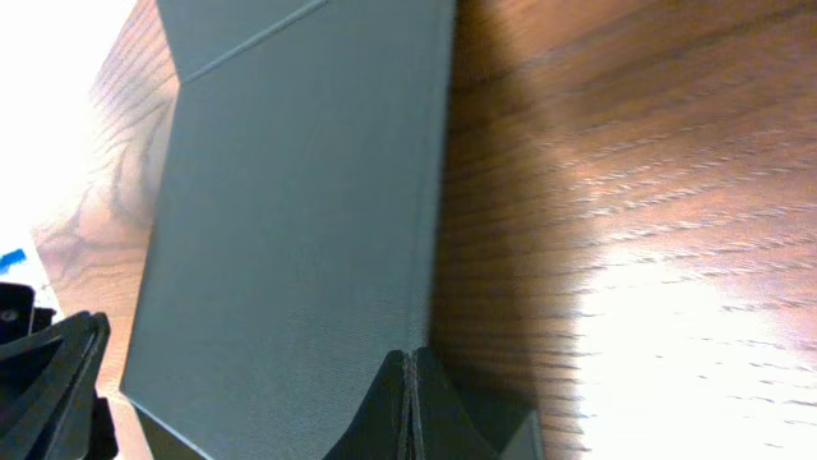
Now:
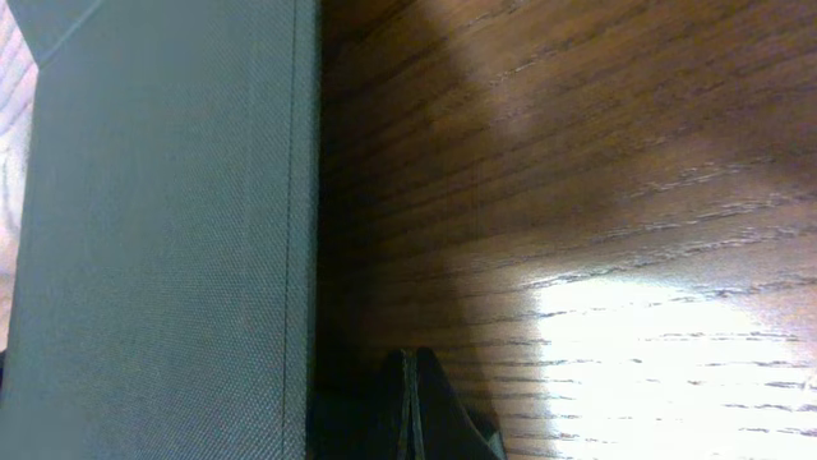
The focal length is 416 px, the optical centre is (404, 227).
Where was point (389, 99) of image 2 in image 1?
[483, 139]
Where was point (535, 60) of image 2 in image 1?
[599, 126]
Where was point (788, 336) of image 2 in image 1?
[772, 345]
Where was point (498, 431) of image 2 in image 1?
[536, 409]
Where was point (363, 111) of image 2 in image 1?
[460, 146]
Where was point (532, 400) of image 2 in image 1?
[571, 384]
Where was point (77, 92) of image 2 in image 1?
[224, 105]
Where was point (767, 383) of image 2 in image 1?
[756, 381]
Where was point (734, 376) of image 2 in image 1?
[731, 374]
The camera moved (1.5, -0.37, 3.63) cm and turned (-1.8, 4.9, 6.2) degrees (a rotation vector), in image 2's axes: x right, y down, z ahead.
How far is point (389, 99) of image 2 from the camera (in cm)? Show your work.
In image 1: (483, 139)
Lens distortion: small
Without the rotation = (483, 139) rotated by (1.8, -4.9, -6.2) degrees = (437, 120)
Disparity in x = 437 - 389 = 48 px
Pixels from centre = 437 - 404 = 33 px
Depth = (focal length × move right - pixels from centre × move ahead) / disparity = (416 × 1.5 - 33 × 3.63) / 48 = (624 - 119.79) / 48 = 504.21 / 48 = 10.5 cm
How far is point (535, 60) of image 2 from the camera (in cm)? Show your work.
In image 1: (599, 126)
Lens distortion: small
Without the rotation = (599, 126) rotated by (1.8, -4.9, -6.2) degrees = (546, 98)
Disparity in y = 98 - 60 = 38 px
Pixels from centre = 98 - 227 = -129 px
Depth = (focal length × move down - pixels from centre × move ahead) / disparity = (416 × (-0.37) - (-129) × 3.63) / 38 = (-153.92 - (-468.27)) / 38 = 314.35 / 38 = 8.3 cm
